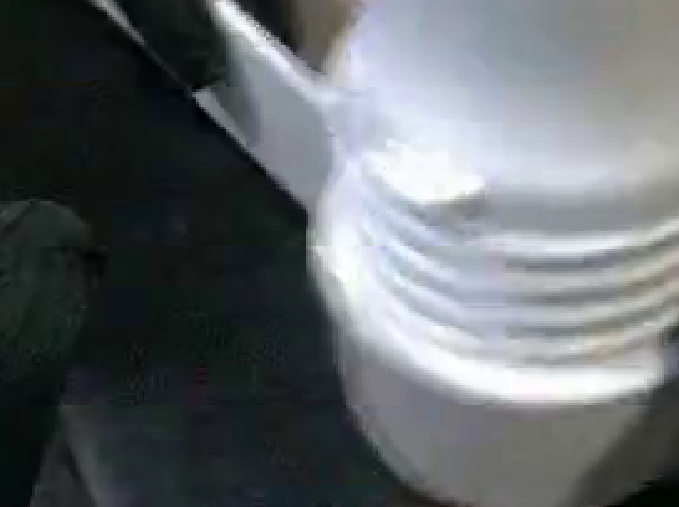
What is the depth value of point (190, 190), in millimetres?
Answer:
Roughly 230 millimetres.
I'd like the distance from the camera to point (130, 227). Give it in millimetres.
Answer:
224 millimetres from the camera.
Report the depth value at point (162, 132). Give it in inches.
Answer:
Point (162, 132) sits about 9.6 inches away.
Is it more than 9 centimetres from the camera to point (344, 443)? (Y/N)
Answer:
Y
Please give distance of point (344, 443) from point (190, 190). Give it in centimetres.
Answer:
Approximately 7.5 centimetres.
